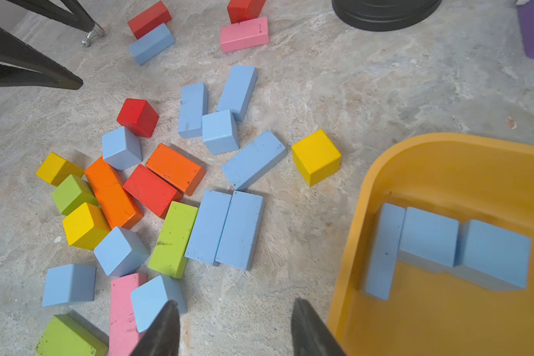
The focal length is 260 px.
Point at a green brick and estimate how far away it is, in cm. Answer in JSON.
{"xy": [68, 347], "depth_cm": 22.4}
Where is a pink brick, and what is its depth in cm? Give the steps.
Pixel: (248, 33)
Edges: (220, 40), (267, 29)
Size in the image = sqrt((267 - 220)^2 + (40 - 29)^2) = 48 px
Real size ≈ 6.2 cm
Depth = focal length * real size / size in the image = 260 * 6.2 / 48 = 33.6 cm
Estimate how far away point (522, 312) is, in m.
0.17
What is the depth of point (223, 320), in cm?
21.4
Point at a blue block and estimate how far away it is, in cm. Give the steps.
Pixel: (263, 154)
Edges: (229, 180), (279, 141)
Size in the image = sqrt((279 - 229)^2 + (180 - 141)^2) = 63 px
Real size ≈ 6.0 cm
Depth = focal length * real size / size in the image = 260 * 6.0 / 63 = 24.8 cm
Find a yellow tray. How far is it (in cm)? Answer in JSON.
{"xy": [447, 329], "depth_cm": 17.2}
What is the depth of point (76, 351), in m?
0.22
